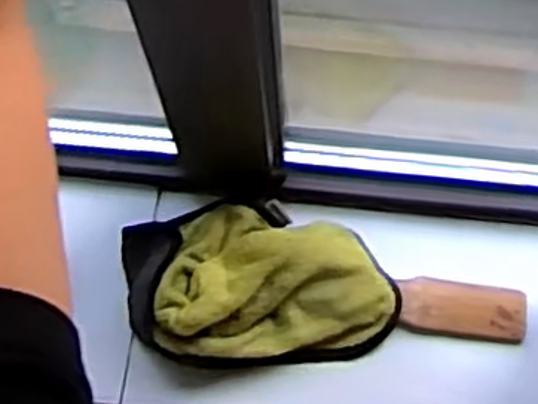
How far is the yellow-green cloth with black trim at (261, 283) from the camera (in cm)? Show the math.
Opposite edges: (126, 302), (397, 283)
Real span ≈ 20.6 cm
Span in the image = √((397 - 126)² + (302 - 283)²) = 272 px
Focal length ≈ 850 px
Distance from the camera = focal length × real span / span in the image = 850 × 20.6 / 272 = 64.4 cm
